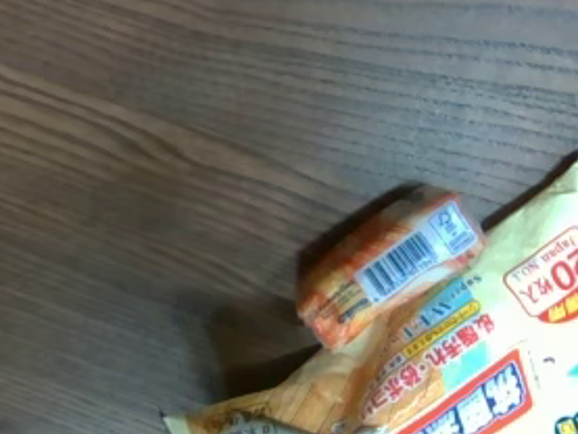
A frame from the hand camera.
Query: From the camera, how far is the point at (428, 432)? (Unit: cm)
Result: 27.5
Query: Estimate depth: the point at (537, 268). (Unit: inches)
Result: 11.0
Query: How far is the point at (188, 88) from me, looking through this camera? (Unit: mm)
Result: 301
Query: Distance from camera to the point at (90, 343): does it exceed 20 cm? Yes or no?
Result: Yes
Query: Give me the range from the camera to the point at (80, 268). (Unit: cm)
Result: 31.0
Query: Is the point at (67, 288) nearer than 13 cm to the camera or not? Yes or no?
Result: No
